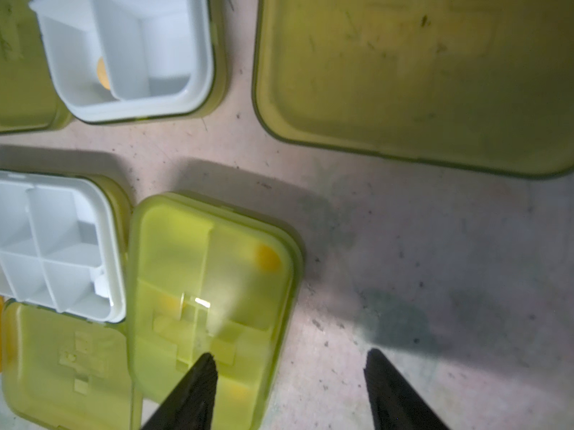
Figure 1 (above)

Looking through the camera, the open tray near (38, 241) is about 4.4 inches away.
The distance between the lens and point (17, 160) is 5.1 inches.
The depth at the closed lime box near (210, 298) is 4.0 inches.
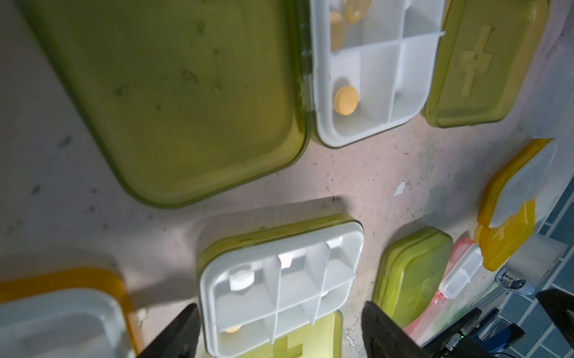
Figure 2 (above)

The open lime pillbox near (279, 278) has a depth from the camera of 3.9 inches.
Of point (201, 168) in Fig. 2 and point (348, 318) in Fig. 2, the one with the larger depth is point (348, 318) in Fig. 2.
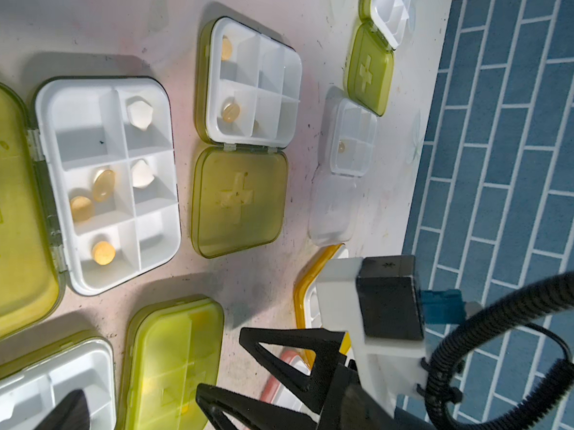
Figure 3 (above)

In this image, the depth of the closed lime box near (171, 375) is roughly 8.1 inches.
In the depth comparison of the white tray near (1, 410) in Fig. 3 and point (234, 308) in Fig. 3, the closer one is the white tray near (1, 410) in Fig. 3.
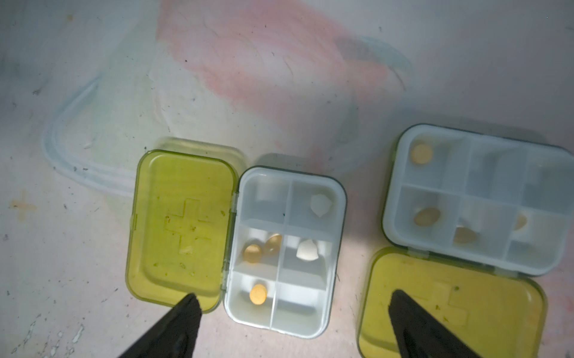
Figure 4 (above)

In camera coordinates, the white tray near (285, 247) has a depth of 5.5 inches.
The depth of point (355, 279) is 5.4 inches.
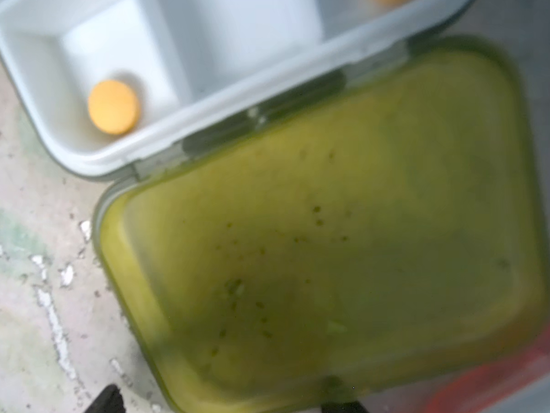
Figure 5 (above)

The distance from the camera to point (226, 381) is 3.7 inches.
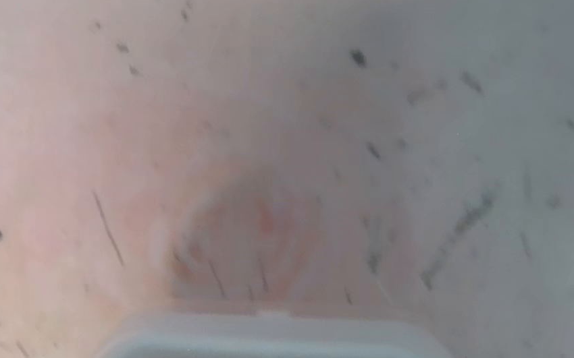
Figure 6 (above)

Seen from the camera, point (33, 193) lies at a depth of 4.2 inches.
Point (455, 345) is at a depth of 4.5 inches.
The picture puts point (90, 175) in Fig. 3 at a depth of 5.2 inches.
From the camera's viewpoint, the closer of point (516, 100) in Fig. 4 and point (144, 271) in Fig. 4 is point (516, 100) in Fig. 4.
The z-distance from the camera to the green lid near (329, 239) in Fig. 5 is 3.4 inches.
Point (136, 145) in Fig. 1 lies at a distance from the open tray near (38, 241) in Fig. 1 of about 2.5 inches.
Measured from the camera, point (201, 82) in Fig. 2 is 2.6 inches away.
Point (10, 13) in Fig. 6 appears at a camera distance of 4.1 inches.
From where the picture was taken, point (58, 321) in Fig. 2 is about 2.6 inches away.
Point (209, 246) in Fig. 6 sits 4.3 inches from the camera.
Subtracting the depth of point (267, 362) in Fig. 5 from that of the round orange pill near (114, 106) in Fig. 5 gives -1.0 inches.
